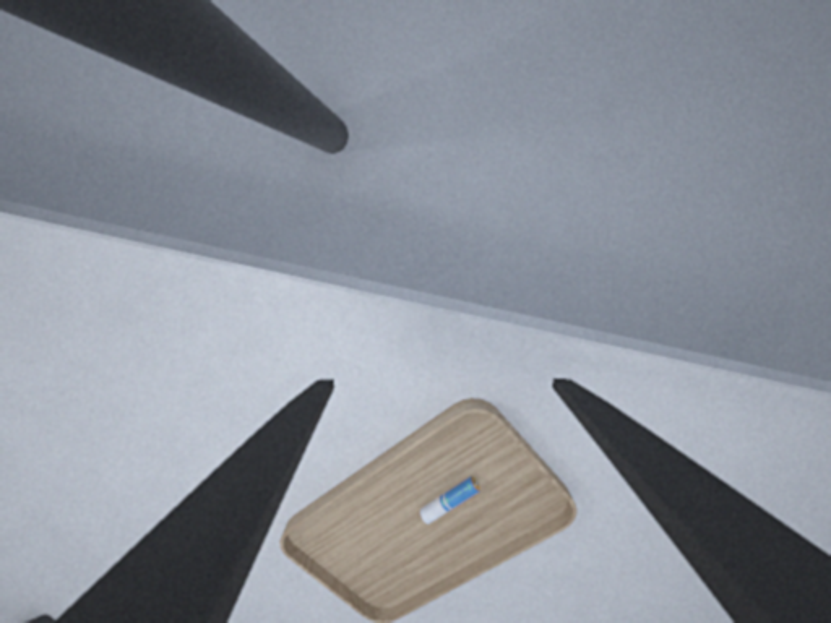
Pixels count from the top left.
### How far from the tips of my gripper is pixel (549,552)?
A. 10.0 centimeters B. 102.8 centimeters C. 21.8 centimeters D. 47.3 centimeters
C

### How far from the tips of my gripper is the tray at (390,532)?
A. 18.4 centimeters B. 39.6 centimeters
A

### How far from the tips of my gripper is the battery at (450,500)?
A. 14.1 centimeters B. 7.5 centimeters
A

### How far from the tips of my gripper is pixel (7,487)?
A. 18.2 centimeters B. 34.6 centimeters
B

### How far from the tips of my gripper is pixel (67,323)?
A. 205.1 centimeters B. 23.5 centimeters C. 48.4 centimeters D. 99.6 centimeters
B

